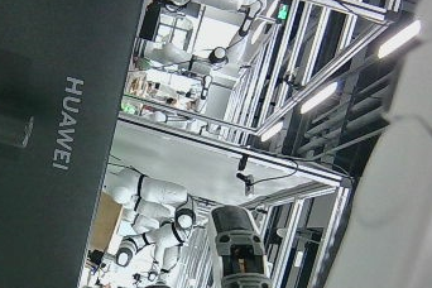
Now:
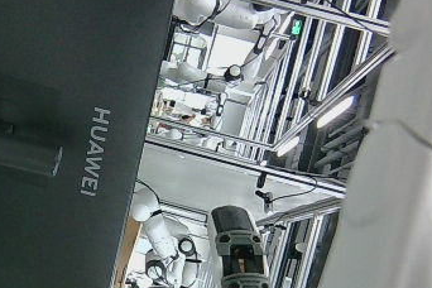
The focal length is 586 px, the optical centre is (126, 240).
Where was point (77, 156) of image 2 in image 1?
[49, 127]
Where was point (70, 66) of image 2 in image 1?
[42, 33]
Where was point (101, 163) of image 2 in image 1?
[74, 135]
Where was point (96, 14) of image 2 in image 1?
out of view
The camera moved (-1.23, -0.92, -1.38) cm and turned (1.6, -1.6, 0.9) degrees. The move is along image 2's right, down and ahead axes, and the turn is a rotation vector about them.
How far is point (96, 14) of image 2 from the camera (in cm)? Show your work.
Match in image 1: out of view, so can't triangulate
Estimated depth ≈ 60.0 cm
